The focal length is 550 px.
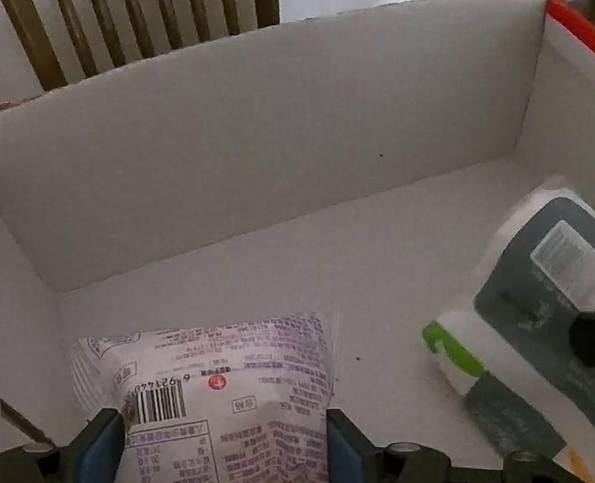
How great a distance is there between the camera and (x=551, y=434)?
0.582ft

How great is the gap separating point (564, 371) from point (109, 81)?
7.58 inches

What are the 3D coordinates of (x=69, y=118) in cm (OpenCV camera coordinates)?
(-8.5, -4.8, 19.3)

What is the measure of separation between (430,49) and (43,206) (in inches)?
7.21

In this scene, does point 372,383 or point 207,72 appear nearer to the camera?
point 207,72

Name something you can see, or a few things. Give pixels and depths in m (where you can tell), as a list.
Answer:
- clear purple-printed snack packet [210,379]
- pouch [542,299]: 0.181 m

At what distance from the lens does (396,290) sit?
25.6cm

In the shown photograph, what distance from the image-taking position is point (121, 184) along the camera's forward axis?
226 millimetres

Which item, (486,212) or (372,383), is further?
(486,212)

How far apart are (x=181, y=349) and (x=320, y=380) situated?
0.04 meters

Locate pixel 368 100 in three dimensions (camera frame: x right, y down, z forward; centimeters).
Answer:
(3.3, -6.4, 24.4)

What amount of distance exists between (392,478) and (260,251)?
182 millimetres

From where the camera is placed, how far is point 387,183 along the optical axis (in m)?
0.29

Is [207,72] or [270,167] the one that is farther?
[270,167]

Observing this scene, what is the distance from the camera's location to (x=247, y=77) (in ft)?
0.70

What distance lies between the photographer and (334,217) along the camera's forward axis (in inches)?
11.19

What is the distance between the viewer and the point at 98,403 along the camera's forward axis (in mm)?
139

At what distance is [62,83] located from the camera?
801 mm
